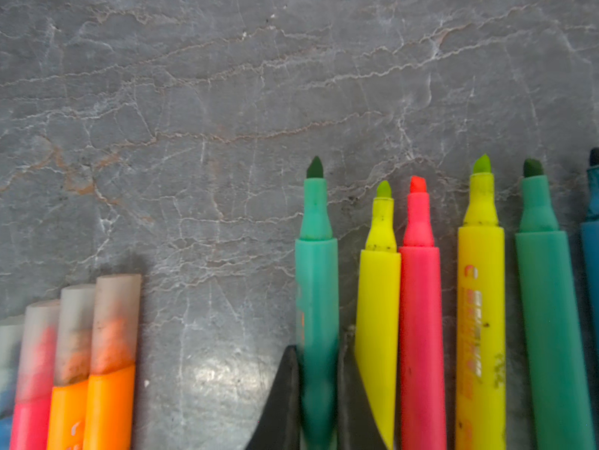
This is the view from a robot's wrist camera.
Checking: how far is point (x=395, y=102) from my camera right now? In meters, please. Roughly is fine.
Roughly 0.11 meters.
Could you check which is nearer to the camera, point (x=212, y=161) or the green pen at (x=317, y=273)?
The green pen at (x=317, y=273) is closest.
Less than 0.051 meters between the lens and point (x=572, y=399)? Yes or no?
No.
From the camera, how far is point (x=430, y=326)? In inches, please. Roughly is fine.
Point (x=430, y=326) sits about 3 inches away.
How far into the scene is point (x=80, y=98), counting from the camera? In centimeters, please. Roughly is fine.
About 13 centimeters.
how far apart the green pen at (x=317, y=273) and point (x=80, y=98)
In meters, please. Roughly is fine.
I get 0.15 meters.
